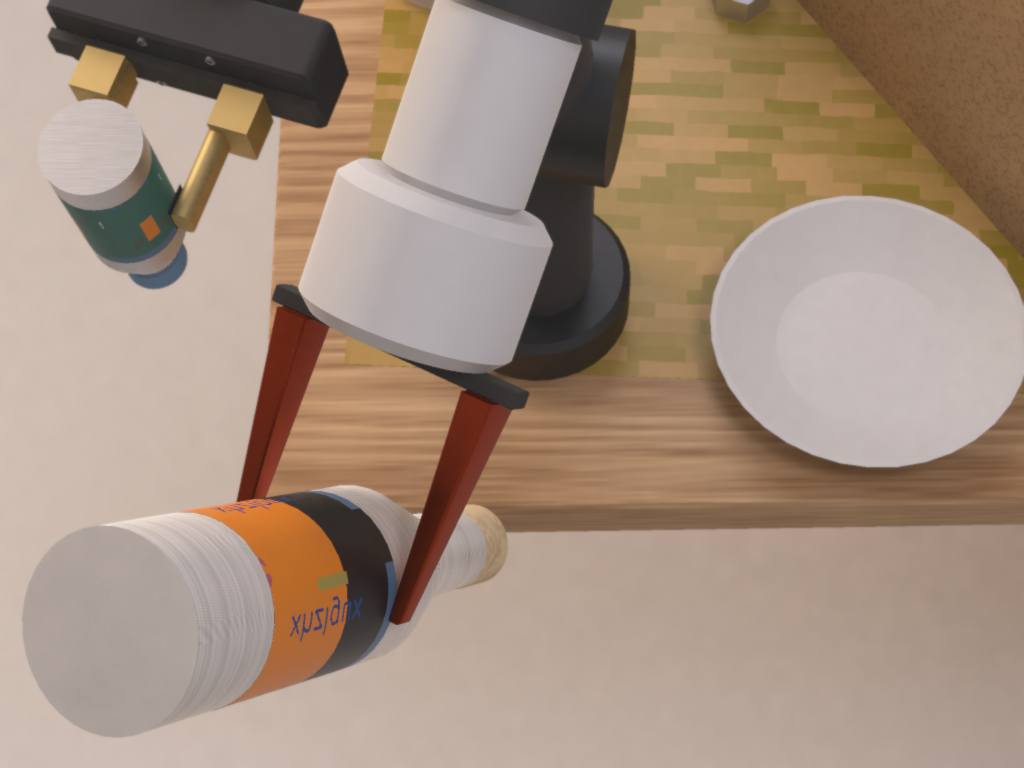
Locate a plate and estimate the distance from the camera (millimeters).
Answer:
[869,331], 1148 millimeters

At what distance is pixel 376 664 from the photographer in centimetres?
199.9

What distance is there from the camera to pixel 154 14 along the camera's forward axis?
974 millimetres

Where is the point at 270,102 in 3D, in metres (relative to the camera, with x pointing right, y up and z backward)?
(-0.110, 0.128, -0.977)

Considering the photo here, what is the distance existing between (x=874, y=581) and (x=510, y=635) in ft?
1.14

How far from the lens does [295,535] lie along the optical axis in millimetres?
655

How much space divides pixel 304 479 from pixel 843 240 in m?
0.32

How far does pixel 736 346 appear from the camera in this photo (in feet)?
3.71

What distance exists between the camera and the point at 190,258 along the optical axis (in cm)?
222.5

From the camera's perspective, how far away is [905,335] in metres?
1.15

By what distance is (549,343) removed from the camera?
1.11 meters

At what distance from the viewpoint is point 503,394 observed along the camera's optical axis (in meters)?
0.67

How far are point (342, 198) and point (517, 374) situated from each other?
1.557 feet

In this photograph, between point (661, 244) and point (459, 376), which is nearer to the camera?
point (459, 376)

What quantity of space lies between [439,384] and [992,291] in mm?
298

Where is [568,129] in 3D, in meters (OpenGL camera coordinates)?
(0.025, 0.114, -0.966)

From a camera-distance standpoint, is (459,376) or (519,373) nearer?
(459,376)

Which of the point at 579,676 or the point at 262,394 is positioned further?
the point at 579,676
